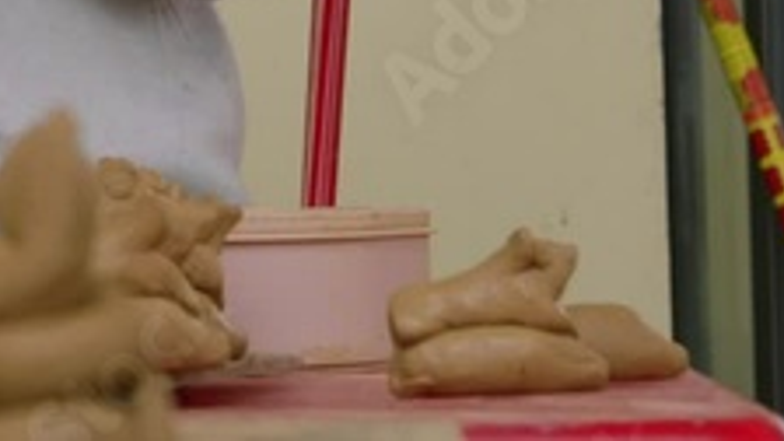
**Question:** camera to the pink plastic container at (323, 278) distance pls
(Unit: m)
**Answer:** 1.9 meters

**Question:** If you measured from the camera, how much farther would the spot at (92, 54) be than the spot at (201, 292), in m?
**Answer:** 0.5 meters

**Question:** How far is the spot at (201, 292) located from the spot at (183, 106), in m?
**Answer:** 0.5 meters

**Question:** What's the distance from my viewpoint to the spot at (523, 295), in m?
**Answer:** 1.8 meters

